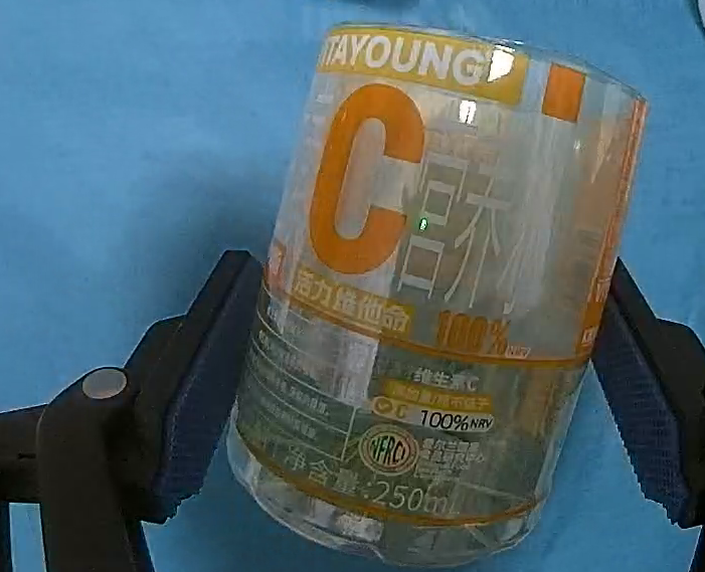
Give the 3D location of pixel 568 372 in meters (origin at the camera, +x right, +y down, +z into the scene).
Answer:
(0.033, 0.015, 0.094)

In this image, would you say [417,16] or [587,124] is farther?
[417,16]

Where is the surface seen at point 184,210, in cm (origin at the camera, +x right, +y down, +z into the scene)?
(-5.3, -2.2, 19.1)

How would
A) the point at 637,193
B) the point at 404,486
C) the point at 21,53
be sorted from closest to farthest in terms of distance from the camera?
the point at 404,486
the point at 21,53
the point at 637,193

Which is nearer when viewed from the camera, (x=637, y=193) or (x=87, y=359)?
(x=87, y=359)

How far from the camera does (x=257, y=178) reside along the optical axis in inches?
7.60

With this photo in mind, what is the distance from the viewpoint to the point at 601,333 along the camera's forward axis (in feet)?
0.328

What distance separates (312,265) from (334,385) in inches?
0.69

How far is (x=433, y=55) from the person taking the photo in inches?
3.08

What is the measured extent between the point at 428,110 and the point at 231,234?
0.407 feet

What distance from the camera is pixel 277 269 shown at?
0.096 m

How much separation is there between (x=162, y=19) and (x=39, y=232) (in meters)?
0.081

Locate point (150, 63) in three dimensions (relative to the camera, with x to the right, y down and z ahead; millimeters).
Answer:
(-67, -68, 186)

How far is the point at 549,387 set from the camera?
9.2cm

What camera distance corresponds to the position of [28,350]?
0.186 meters

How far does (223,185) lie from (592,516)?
180mm

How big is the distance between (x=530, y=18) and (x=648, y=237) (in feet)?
0.307

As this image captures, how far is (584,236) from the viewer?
0.285 ft

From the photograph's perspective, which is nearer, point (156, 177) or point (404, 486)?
point (404, 486)

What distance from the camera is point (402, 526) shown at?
0.296 feet

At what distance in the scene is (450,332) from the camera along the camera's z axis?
0.084 metres

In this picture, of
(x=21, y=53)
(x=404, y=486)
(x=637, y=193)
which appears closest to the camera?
(x=404, y=486)

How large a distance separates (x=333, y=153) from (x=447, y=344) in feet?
0.102
